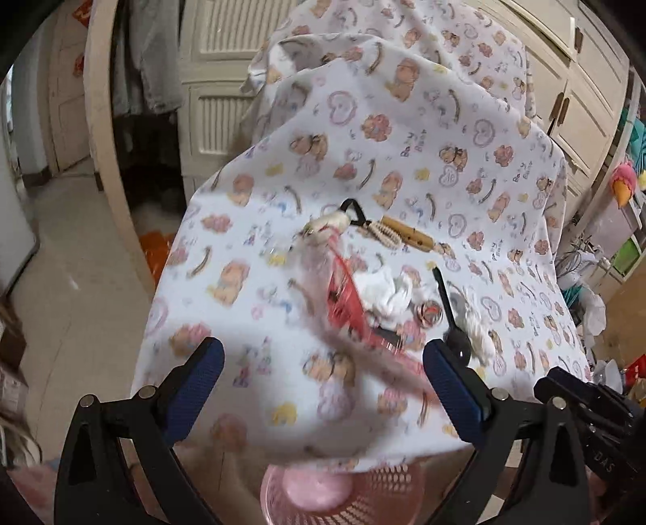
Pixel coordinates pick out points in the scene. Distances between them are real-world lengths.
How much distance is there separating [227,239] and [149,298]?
512mm

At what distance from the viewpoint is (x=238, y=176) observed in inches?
9.40

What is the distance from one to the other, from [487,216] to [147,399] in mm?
382

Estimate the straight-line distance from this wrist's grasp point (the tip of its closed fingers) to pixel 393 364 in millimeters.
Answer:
47

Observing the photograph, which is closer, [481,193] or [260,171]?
[260,171]

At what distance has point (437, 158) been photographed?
0.24 meters

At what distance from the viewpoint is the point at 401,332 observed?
7.57 inches

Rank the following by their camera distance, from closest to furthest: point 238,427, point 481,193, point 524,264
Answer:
point 238,427, point 481,193, point 524,264

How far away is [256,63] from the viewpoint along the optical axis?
0.885 ft

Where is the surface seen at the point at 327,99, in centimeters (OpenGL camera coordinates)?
(0.5, 15.3, -18.6)

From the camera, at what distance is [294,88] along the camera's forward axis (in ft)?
0.63

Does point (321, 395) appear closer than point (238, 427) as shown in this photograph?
No

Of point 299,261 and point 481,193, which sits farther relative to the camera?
point 481,193

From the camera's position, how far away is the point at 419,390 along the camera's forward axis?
158mm

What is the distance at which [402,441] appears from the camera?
0.13 metres

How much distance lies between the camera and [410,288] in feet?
0.66

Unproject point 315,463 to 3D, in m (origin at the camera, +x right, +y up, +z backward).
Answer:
(-0.004, -0.119, -0.118)

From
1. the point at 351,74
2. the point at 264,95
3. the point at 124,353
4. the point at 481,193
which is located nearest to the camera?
the point at 351,74

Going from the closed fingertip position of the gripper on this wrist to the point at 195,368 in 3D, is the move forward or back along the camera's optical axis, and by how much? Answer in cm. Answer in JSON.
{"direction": "back", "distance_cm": 5.0}

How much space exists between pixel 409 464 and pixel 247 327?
0.15 meters

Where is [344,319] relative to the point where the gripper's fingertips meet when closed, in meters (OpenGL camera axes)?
(0.014, 0.005, -0.014)

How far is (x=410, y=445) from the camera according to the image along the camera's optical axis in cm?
12.9

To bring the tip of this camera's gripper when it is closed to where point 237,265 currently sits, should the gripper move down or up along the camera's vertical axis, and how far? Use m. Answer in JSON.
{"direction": "up", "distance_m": 0.038}

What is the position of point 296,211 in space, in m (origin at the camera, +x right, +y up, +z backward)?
(-0.029, 0.065, -0.272)

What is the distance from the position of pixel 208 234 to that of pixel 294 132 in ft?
0.41

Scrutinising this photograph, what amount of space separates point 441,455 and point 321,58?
0.38m

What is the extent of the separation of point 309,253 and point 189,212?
5.49 inches
